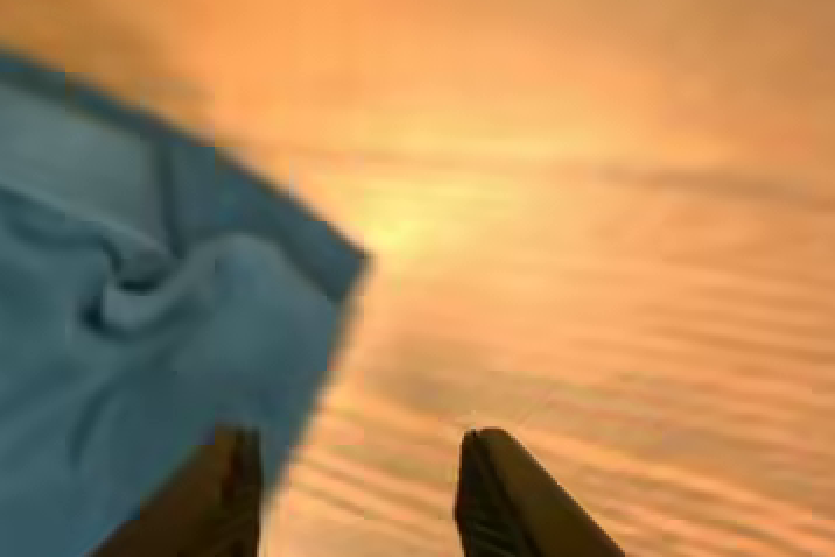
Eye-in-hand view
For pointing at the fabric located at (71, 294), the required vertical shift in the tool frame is down.
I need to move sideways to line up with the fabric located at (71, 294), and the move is 0.118 meters to the left.
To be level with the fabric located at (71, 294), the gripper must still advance 0.191 meters.
